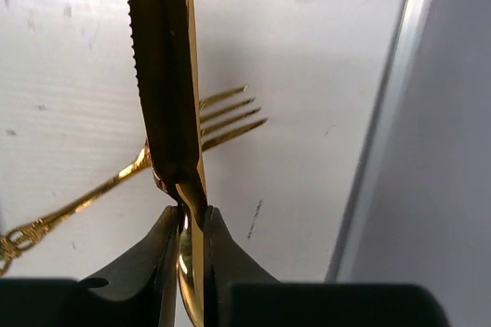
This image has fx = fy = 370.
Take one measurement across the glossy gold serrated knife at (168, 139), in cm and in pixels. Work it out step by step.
Physical span ≈ 1.7 cm
Opposite edges: (149, 141), (199, 137)
Apparent span = √((199 − 149)² + (141 − 137)²) = 50 px
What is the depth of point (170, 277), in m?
0.088
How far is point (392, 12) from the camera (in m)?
0.180
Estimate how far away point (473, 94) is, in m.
0.185
